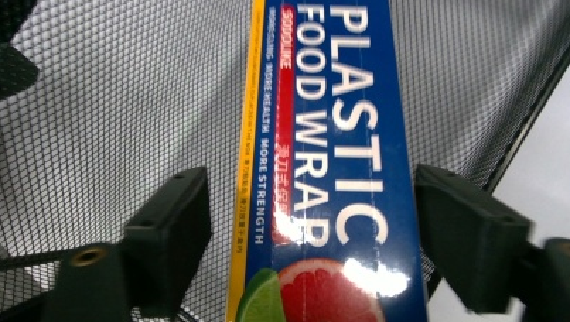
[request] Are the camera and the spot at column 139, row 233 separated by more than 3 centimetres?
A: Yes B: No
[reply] A
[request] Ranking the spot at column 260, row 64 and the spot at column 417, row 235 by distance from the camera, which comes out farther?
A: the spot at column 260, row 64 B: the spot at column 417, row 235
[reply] A
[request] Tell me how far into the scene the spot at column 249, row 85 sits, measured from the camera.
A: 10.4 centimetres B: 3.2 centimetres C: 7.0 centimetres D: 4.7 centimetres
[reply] A
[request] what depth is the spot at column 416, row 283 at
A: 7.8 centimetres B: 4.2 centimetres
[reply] A
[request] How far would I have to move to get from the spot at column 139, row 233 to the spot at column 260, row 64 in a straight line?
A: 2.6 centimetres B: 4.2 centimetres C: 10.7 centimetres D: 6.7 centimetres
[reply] D
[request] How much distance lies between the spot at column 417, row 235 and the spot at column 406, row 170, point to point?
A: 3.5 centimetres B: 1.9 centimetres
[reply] B
